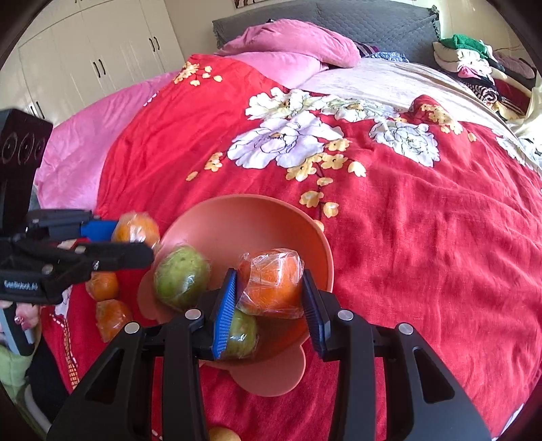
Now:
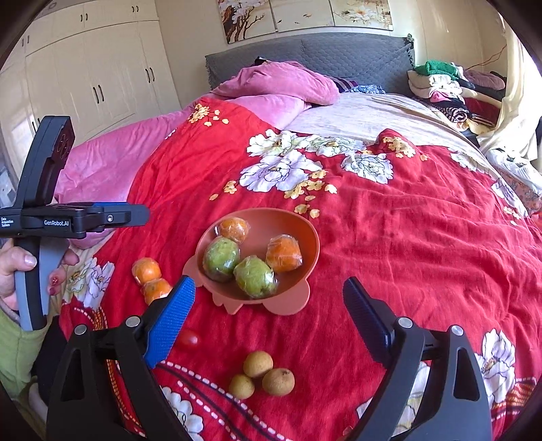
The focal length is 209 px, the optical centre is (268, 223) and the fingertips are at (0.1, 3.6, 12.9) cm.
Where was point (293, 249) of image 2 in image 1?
[288, 277]
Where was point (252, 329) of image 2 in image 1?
[217, 395]
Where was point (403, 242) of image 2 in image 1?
[464, 275]
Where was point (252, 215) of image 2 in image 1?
[233, 207]
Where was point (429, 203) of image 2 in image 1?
[491, 208]
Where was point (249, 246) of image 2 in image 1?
[225, 257]
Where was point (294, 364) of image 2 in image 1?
out of view
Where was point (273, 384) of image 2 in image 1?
out of view
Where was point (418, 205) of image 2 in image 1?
[479, 209]
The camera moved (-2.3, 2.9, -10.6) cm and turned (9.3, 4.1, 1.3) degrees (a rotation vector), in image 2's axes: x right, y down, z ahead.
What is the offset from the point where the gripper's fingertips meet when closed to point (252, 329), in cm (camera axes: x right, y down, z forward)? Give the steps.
In image 1: (217, 395)
Lens distortion: too large to triangulate
Depth ≈ 18.4 cm
Right of the camera ≈ -1.6 cm
Down from the camera ≈ 10.2 cm
From the fingertips = (right, down, depth) - fingertips = (-1.6, 10.2, 18.4) - (0.1, 3.6, 12.9) = (-1.7, 6.6, 5.5) cm
Between the fingers? no
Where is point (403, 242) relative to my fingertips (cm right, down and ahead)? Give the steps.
In image 1: (464, 275)
Lens distortion: too large to triangulate
Depth ≈ 20.6 cm
Right of the camera ≈ 15.9 cm
Down from the camera ≈ 2.2 cm
From the fingertips = (right, down, depth) - fingertips = (15.9, 2.2, 20.6) - (0.1, 3.6, 12.9) = (15.8, -1.4, 7.7) cm
Between the fingers? no
